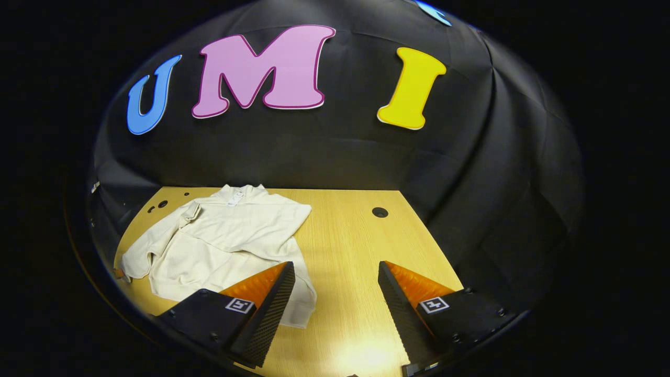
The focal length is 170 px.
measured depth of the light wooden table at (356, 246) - 41.2 centimeters
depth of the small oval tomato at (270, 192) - Small oval tomato not visible
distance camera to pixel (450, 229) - 62.0 centimeters
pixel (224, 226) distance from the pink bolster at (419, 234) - No pink bolster visible
